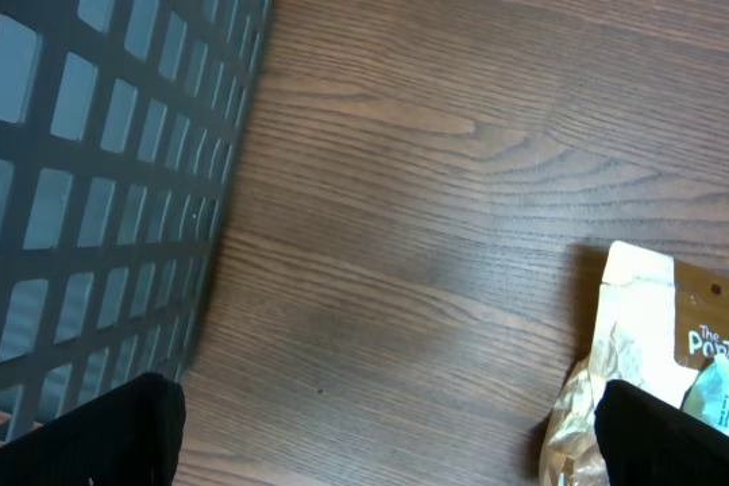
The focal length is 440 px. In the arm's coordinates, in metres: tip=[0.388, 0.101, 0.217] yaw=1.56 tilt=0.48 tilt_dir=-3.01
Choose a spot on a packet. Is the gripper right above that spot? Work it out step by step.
Packet: at (682, 316)
Where the gripper would land: (404, 296)
Error right in the picture ≈ 0.165 m
Error up in the picture ≈ -0.004 m
Picture right, in the arm's axes = (cos(yaw), sin(yaw)) = (cos(1.56), sin(1.56)) = (0.011, 1.000)
Picture up, in the arm's axes = (-sin(yaw), cos(yaw)) = (-1.000, 0.011)
Move = error right · picture right + error up · picture up = 0.165 · (0.011, 1.000) + (-0.004) · (-1.000, 0.011) = (0.006, 0.165) m
Goal = tip + move = (0.388, 0.101) + (0.006, 0.165) = (0.394, 0.266) m
Distance to move = √(0.006² + 0.165²) = 0.165 m
Lined up (within 0.02 m)? 0.165 ≥ 0.02, so no
